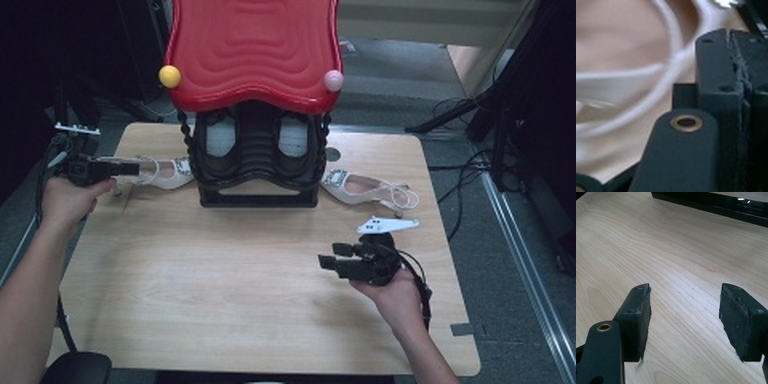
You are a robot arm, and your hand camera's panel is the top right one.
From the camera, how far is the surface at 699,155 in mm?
67

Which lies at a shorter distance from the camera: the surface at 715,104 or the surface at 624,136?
surface at 715,104

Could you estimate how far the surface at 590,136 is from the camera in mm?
198

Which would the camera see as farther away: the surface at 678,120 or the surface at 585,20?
surface at 585,20

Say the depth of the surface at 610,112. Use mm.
204

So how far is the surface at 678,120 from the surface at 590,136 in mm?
128

